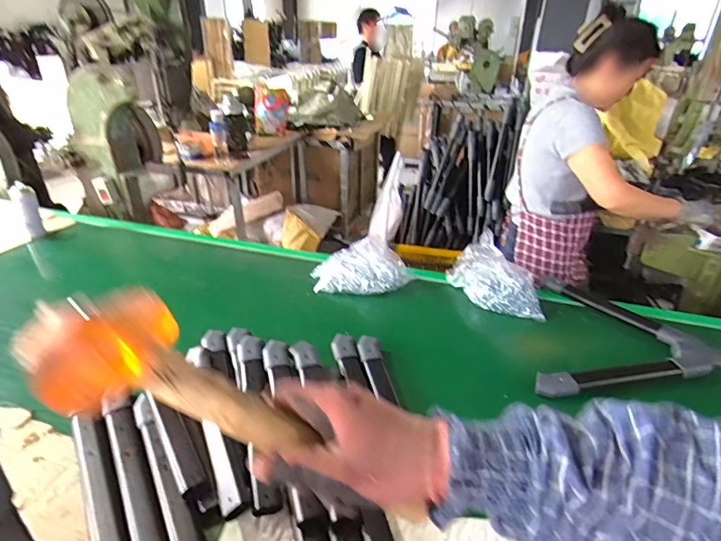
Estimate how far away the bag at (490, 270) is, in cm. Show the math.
Endpoints: (471, 243), (543, 322)
Actual size: about 29.3 cm
Apparent size = sqrt((543 - 471)^2 + (322 - 243)^2) = 107 px
Focal length: about 440 px
Distance from the camera = focal length * actual size / apparent size = 440 * 29.3 / 107 = 120.5 cm
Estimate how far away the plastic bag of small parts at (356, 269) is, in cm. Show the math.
Endpoints: (314, 291), (394, 251)
Actual size: about 26.1 cm
Apparent size = sqrt((394 - 314)^2 + (291 - 251)^2) = 89 px
Distance from the camera = focal length * actual size / apparent size = 440 * 26.1 / 89 = 129.0 cm
